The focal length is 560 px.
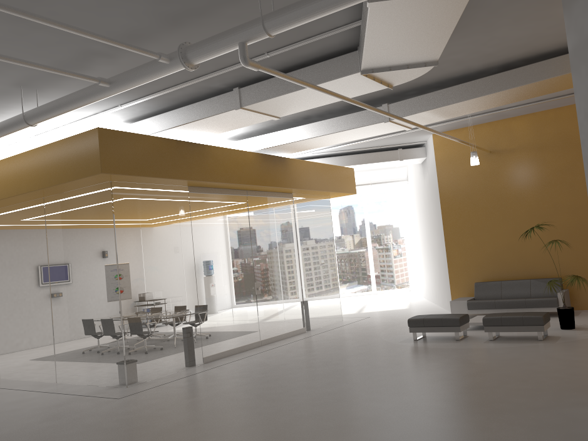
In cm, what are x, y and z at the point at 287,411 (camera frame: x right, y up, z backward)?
(-7, -222, -645)

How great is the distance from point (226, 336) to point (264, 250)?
2.17 meters

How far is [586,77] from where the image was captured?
5495mm

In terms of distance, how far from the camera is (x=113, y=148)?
27.9 ft

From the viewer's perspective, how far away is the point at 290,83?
26.0 feet

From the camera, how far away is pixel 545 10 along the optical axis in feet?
22.4

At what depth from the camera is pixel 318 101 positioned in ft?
27.8

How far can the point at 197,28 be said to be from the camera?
21.0 feet

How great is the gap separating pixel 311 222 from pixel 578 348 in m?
6.98

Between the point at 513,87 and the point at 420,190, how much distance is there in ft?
26.8

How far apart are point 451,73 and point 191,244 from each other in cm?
544

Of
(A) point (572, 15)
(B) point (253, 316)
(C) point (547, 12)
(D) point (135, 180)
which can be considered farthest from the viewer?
(B) point (253, 316)

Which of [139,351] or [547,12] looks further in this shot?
[139,351]

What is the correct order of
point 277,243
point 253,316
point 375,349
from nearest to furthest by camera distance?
point 375,349, point 253,316, point 277,243

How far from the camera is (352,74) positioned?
737 cm

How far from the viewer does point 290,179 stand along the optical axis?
12.3 m

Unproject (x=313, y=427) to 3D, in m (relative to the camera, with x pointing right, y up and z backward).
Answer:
(0.20, -2.15, -5.77)

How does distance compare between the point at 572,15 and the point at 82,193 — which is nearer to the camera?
the point at 572,15

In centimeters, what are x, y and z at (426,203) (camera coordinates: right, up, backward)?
(380, 49, -1582)

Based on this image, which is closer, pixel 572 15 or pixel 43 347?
pixel 572 15

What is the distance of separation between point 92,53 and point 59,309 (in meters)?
4.89

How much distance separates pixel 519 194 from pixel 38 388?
1065 cm

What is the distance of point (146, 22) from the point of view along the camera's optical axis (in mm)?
6145
